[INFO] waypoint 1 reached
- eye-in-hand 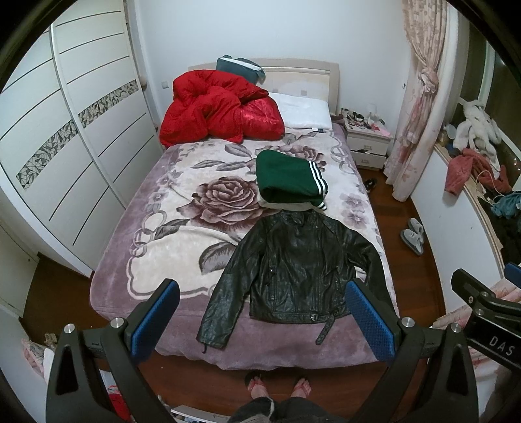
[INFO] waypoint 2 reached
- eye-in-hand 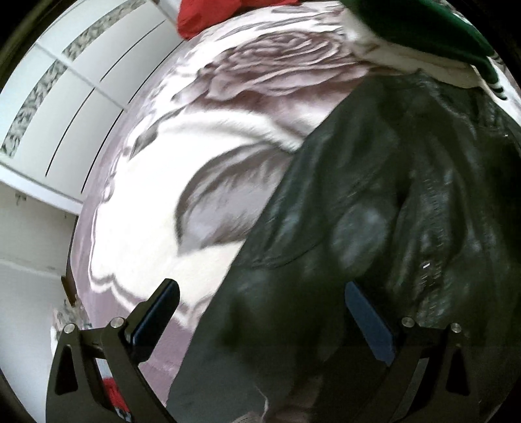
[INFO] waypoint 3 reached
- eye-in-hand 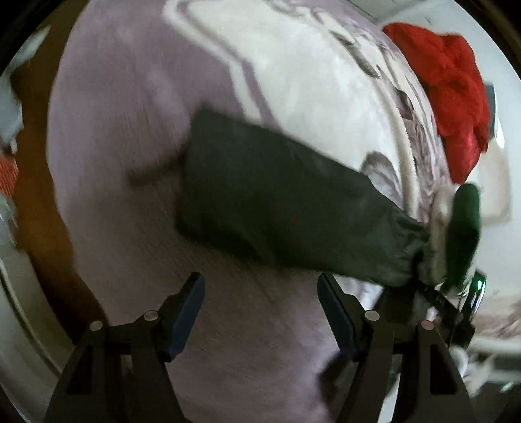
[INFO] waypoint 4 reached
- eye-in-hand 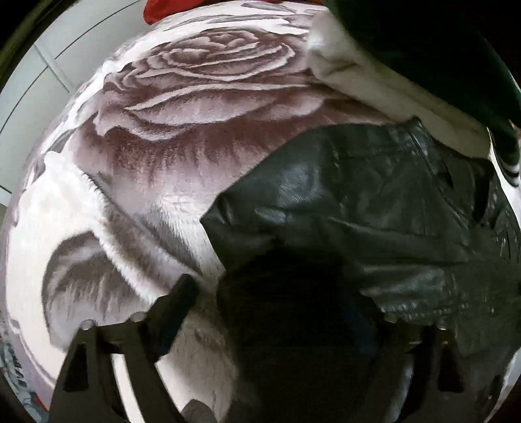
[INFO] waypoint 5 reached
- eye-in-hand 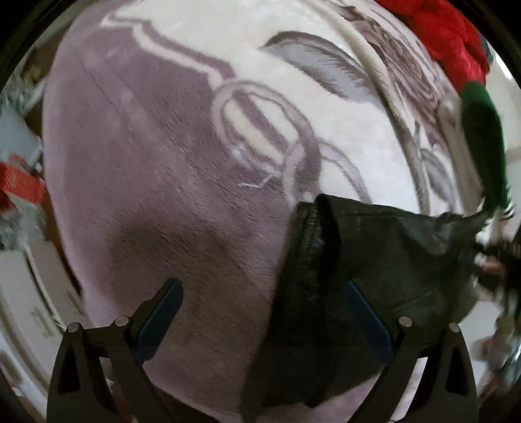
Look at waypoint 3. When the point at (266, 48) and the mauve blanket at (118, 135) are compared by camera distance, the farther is the point at (266, 48).
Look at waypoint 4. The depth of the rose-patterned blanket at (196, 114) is 17 centimetres.
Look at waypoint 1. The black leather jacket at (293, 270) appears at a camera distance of 71 centimetres.
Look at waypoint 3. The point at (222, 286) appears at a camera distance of 14 centimetres.
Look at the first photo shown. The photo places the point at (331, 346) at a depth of 53 centimetres.
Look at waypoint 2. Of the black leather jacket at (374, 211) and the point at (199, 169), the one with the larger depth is the point at (199, 169).
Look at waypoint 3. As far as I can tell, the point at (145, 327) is 6 centimetres from the camera.
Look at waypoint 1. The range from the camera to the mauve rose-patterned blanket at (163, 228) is 88 centimetres.
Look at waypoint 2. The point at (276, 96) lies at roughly 27 centimetres from the camera.
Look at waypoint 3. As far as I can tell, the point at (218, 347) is 13 centimetres from the camera.
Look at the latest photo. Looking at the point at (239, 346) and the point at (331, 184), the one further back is the point at (331, 184).
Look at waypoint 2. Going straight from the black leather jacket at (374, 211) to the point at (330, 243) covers 5 centimetres.
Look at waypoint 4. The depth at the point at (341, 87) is 16 centimetres.
